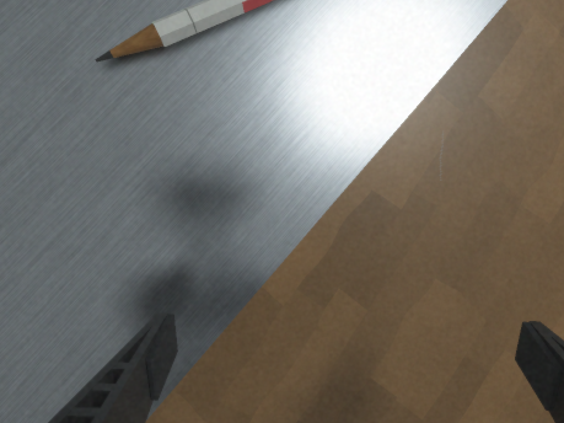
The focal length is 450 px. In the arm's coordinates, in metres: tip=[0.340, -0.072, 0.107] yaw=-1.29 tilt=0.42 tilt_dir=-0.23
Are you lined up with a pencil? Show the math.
Pencil: at (230, 4)
Where the gripper would land: (305, 294)
Offset right in the image ≈ -0.028 m
Offset up in the image ≈ 0.098 m
Image right, in the arm's axes = (cos(yaw), sin(yaw)) = (cos(-1.29), sin(-1.29)) = (0.277, -0.961)
Image up, in the arm's axes = (-sin(yaw), cos(yaw)) = (0.961, 0.277)
Move = offset right · image right + offset up · image up = -0.028 · (0.277, -0.961) + 0.098 · (0.961, 0.277) = (0.086, 0.054) m
New position = tip + move = (0.340, -0.072) + (0.086, 0.054) = (0.426, -0.018) m
Length of the move = √(0.086² + 0.054²) = 0.102 m
Lined up (within 0.02 m)? 0.102 ≥ 0.02, so no
